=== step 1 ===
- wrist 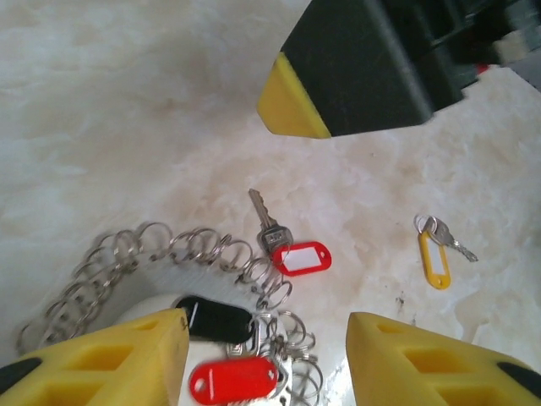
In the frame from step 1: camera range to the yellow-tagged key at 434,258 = 0.268 m.
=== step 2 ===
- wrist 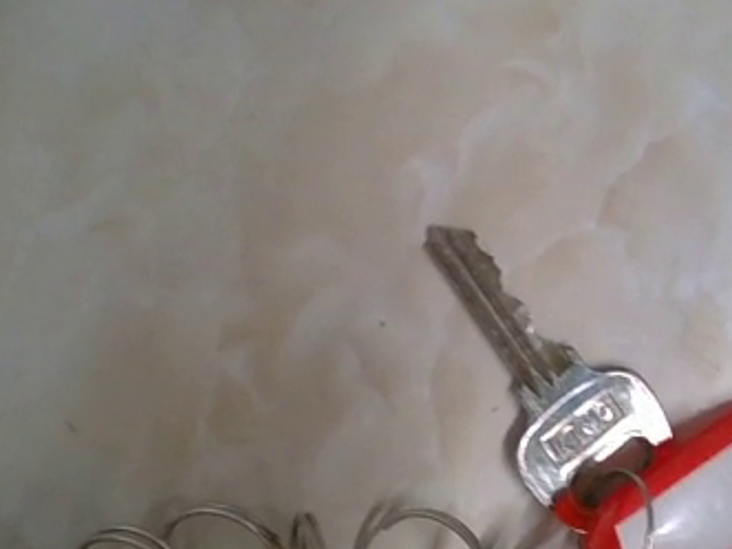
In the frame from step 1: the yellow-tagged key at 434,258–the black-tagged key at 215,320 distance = 0.184 m.
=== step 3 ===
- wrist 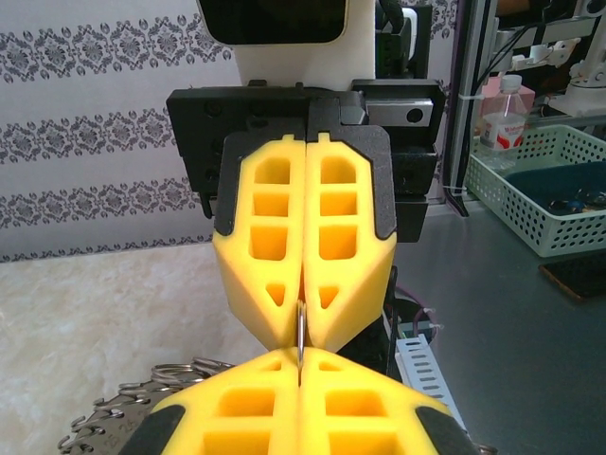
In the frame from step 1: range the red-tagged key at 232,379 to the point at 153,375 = 0.133 m.
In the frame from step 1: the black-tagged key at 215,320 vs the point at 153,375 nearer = The point at 153,375.
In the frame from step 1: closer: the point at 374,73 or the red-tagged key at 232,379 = The point at 374,73.
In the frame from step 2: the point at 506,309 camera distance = 0.137 m.
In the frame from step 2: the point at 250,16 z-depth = 0.138 m.
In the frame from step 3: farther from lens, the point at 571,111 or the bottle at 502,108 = The point at 571,111.
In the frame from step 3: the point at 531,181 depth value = 0.672 m.
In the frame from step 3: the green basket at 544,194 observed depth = 0.685 m.
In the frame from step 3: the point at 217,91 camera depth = 0.133 m.
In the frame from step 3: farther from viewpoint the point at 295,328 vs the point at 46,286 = The point at 46,286.
